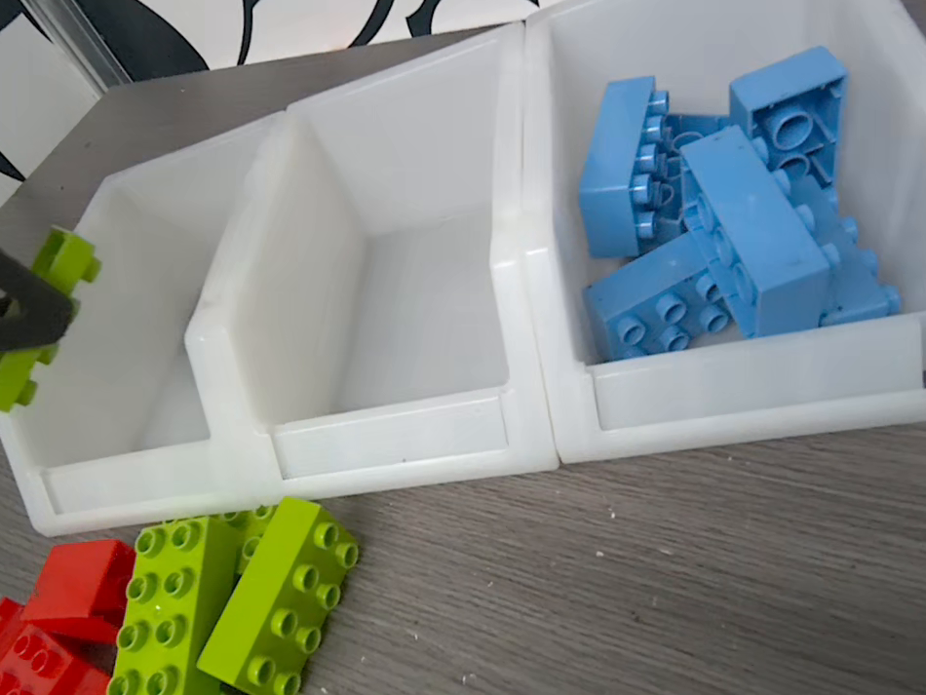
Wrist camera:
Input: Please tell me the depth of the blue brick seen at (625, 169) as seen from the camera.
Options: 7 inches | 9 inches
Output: 9 inches
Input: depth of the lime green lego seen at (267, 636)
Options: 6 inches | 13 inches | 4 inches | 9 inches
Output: 9 inches
